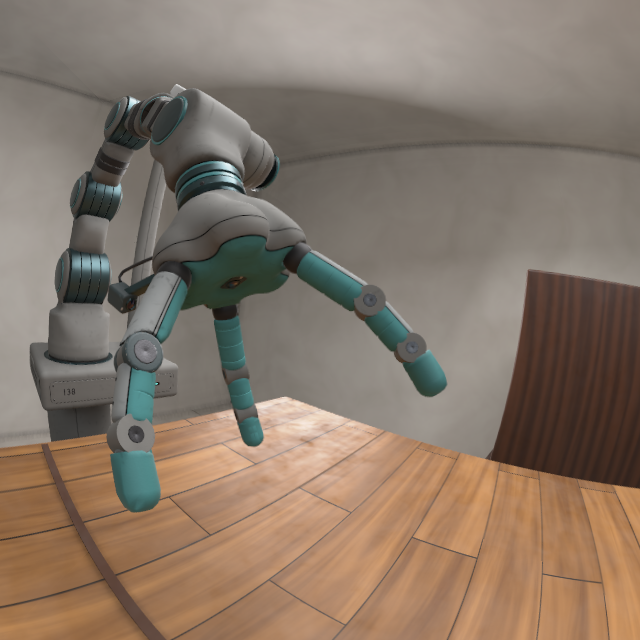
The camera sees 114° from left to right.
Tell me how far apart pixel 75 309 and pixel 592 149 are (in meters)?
2.53

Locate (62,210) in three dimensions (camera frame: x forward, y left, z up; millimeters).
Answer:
(1475, 1610, 685)

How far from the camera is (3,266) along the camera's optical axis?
1213 millimetres

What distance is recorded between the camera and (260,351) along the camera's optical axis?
8.965 ft

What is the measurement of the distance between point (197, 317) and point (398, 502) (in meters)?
2.41

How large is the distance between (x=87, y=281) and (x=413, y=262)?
183.4cm

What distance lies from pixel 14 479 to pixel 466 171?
2.35 m

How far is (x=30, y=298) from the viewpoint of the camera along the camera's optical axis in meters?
1.40

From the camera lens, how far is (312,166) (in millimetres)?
2468

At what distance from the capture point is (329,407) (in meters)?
2.33

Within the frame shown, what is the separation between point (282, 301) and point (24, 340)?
1962 mm

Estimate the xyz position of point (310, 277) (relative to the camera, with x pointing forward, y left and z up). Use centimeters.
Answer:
(21.8, 0.6, 2.9)

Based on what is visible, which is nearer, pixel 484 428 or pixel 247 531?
pixel 247 531

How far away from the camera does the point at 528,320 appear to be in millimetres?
901

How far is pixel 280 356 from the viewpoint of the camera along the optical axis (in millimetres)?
2603

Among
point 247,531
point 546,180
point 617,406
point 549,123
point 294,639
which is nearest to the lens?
point 294,639

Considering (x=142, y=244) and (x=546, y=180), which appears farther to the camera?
(x=546, y=180)

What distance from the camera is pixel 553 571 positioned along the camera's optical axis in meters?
0.23

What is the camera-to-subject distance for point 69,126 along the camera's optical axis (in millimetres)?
1344

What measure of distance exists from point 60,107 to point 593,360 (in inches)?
116.84

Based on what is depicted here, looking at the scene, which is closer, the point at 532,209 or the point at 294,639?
the point at 294,639

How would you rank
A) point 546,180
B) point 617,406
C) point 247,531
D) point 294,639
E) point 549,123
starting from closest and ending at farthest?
point 294,639
point 247,531
point 617,406
point 549,123
point 546,180

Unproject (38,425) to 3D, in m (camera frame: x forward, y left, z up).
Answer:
(1.469, 1.864, -0.699)
